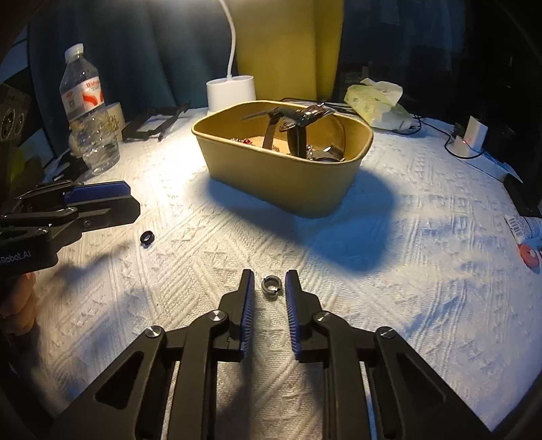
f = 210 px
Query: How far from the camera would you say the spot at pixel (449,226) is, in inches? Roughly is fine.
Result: around 6 in
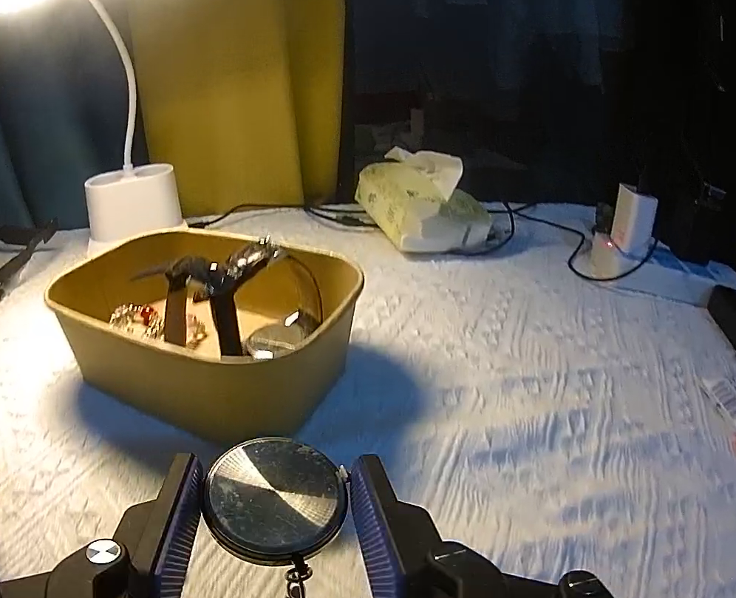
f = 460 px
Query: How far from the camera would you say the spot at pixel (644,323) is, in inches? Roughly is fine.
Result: around 12 in
